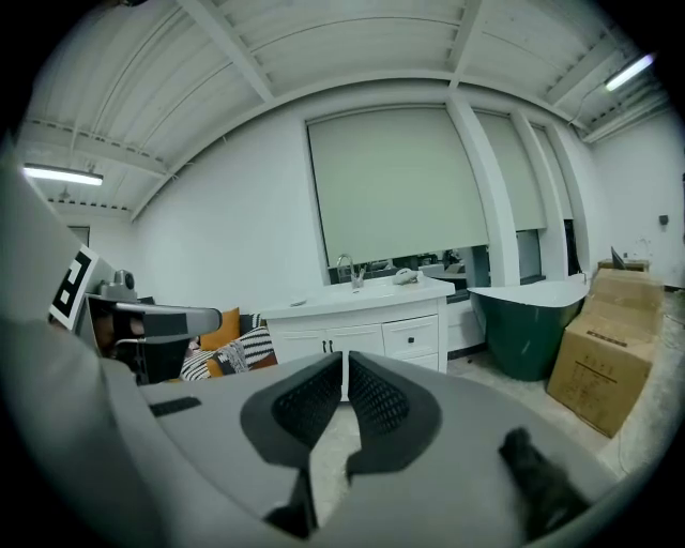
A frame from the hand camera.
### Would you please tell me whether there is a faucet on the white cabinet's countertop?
Yes, there is.

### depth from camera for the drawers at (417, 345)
0.8 m

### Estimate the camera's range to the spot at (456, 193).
1.3 m

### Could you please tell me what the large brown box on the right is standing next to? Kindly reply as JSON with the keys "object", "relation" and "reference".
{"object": "large brown cardboard box", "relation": "next to", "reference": "dark green bathtub"}

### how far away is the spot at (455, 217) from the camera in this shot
1.3 m

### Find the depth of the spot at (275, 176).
1.3 m

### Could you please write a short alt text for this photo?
Fisheye view past a gripper's jaws of a white room with a sink cabinet, a window with a lowered blind, and a ribbed white ceiling.

